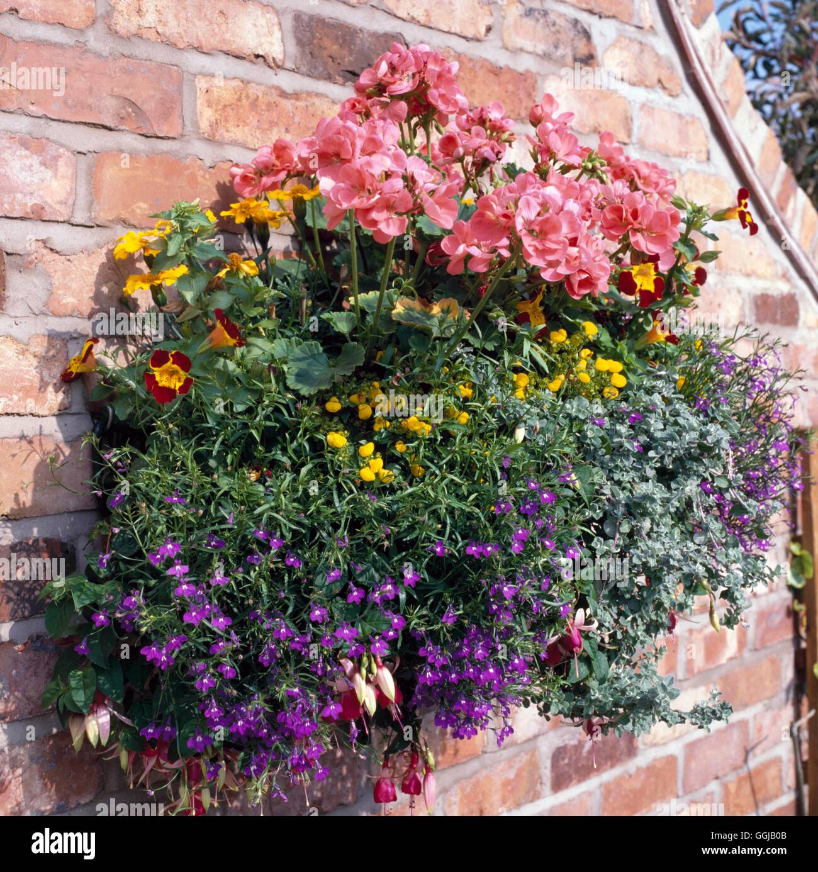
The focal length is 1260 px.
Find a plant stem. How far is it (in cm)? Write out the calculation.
Position in the image: (381, 294)
Opposite edges: (367, 360), (393, 236)
Apparent span = sqrt((393 - 367)^2 + (360 - 236)^2) = 127 px
True span ≈ 13.1 cm
Depth = focal length * true span / apparent span = 1260 * 13.1 / 127 = 130.0 cm
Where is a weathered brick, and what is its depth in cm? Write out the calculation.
Position in the image: (255, 104)
Opposite edges: (196, 107), (332, 114)
Apparent span = sqrt((332 - 196)^2 + (114 - 107)^2) = 136 px
True span ≈ 16.2 cm
Depth = focal length * true span / apparent span = 1260 * 16.2 / 136 = 150.1 cm
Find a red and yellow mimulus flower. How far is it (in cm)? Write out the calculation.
Position in the image: (168, 375)
Opposite edges: (162, 404), (173, 352)
Apparent span = sqrt((173 - 162)^2 + (404 - 352)^2) = 53 px
True span ≈ 5.3 cm
Depth = focal length * true span / apparent span = 1260 * 5.3 / 53 = 126.0 cm
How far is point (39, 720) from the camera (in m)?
1.354
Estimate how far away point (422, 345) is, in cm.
135.2
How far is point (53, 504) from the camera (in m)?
1.362
